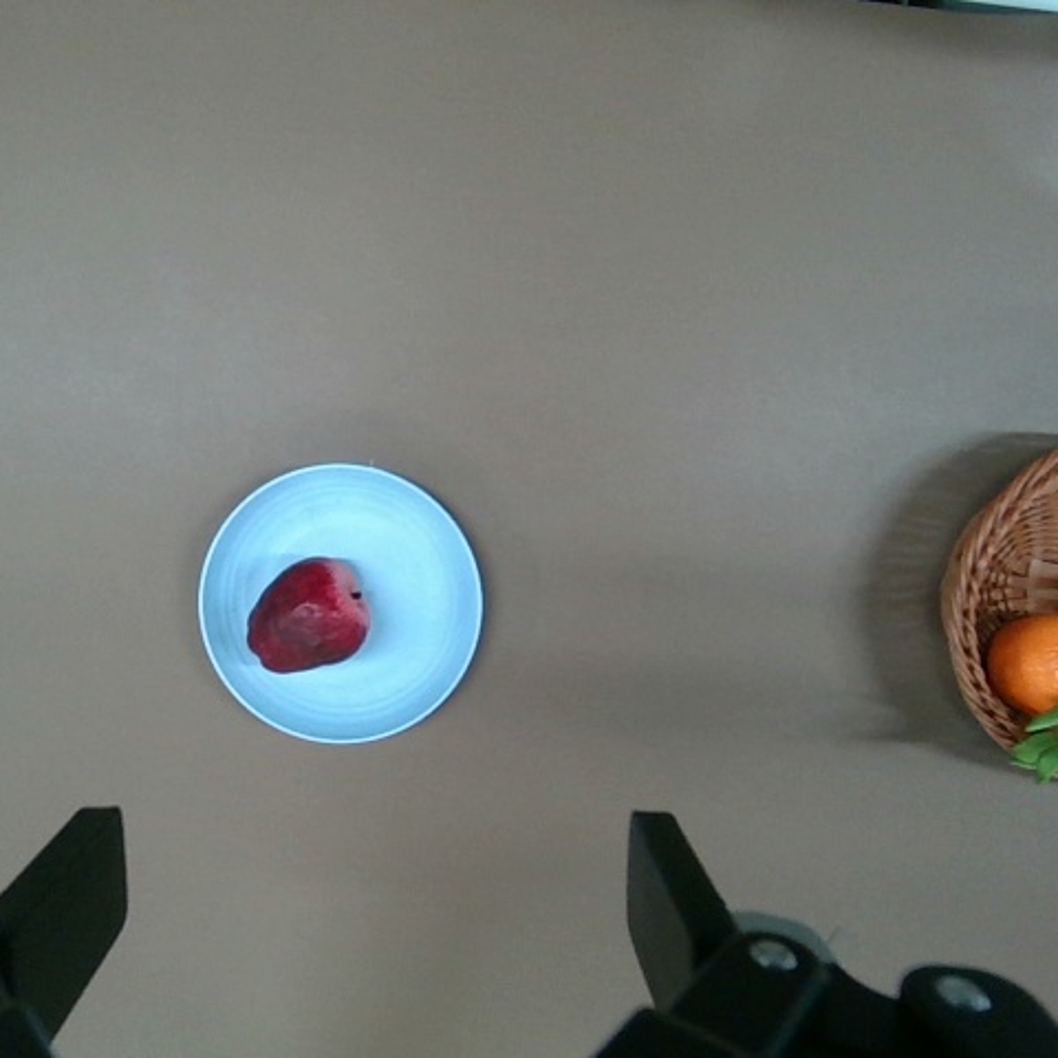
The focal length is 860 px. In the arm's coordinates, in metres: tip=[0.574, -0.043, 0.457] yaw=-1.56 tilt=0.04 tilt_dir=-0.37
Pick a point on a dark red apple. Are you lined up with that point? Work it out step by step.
Dark red apple: pixel (307, 622)
Going straight down, the gripper lands at: (408, 593)
Gap right in the image ≈ -0.065 m
Gap up in the image ≈ -0.012 m
Image right, in the arm's axes = (cos(yaw), sin(yaw)) = (cos(-1.56), sin(-1.56)) = (0.011, -1.000)
Image up, in the arm's axes = (-sin(yaw), cos(yaw)) = (1.000, 0.011)
Move = gap right * image right + gap up * image up = -0.065 * (0.011, -1.000) + (-0.012) * (1.000, 0.011) = (-0.013, 0.065) m
New position = tip + move = (0.574, -0.043) + (-0.013, 0.065) = (0.561, 0.022) m
Length of the move = sqrt((-0.013)^2 + 0.065^2) = 0.066 m
Lined up (within 0.02 m)? 0.066 >= 0.02, so no
